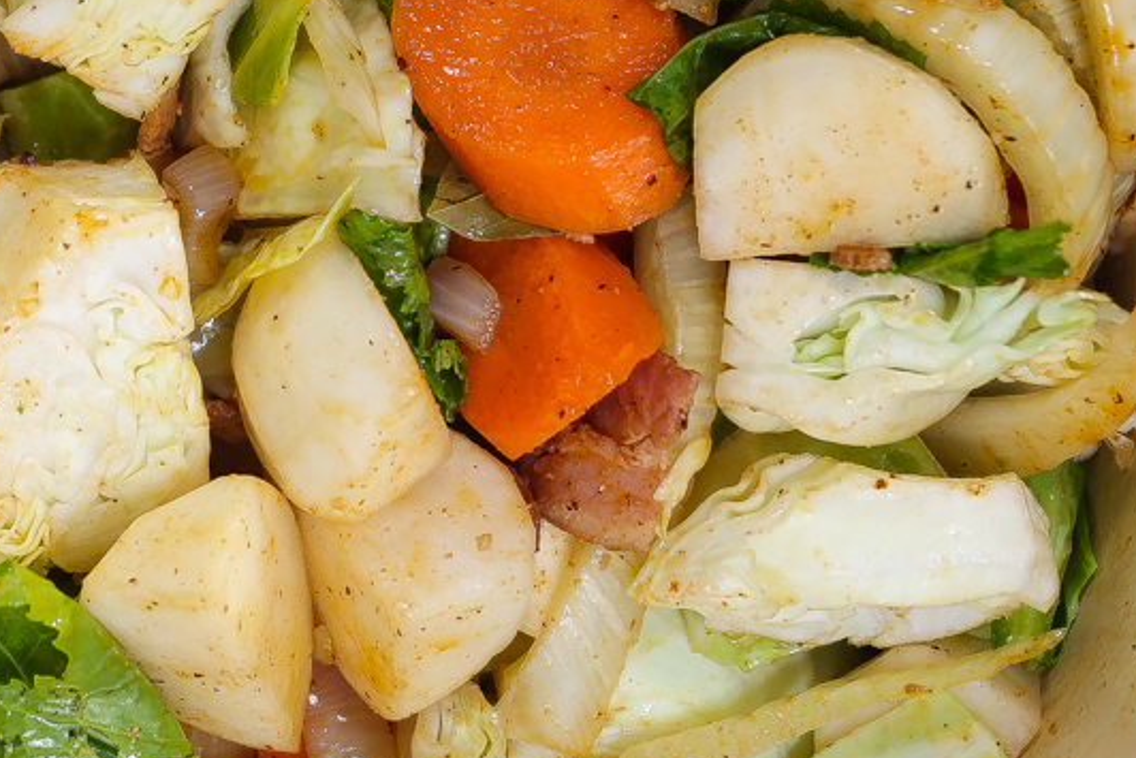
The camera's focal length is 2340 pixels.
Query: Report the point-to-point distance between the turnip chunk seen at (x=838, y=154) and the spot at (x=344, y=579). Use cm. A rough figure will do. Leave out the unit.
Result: 8
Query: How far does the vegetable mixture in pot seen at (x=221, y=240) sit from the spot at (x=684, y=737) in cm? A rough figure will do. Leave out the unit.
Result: 9
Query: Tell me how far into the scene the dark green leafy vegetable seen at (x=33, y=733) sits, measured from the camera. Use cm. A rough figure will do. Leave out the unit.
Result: 29
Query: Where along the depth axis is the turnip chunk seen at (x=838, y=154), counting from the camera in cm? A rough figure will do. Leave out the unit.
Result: 28
